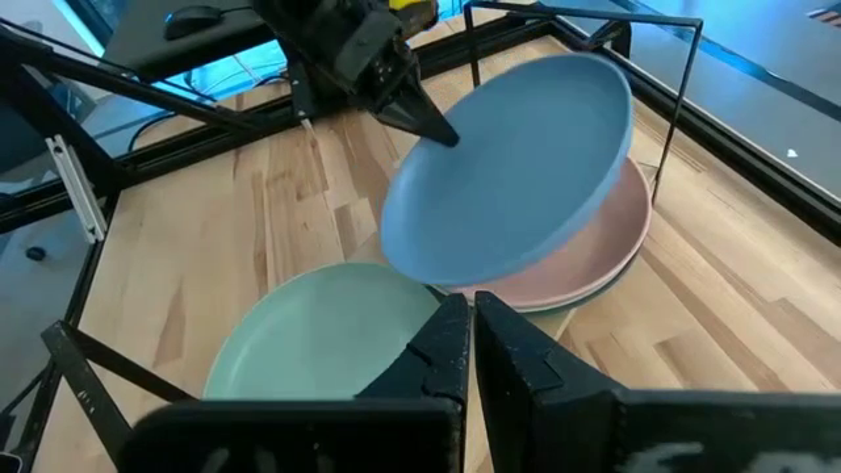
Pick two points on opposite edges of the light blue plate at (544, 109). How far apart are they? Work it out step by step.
Real size ≈ 19.2 cm
Edge pixels: (409, 276), (616, 68)
Size in the image = √((616 - 409)² + (276 - 68)²) = 293 px
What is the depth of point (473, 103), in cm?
36.3
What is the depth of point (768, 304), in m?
0.340
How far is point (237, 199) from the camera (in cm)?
57.5
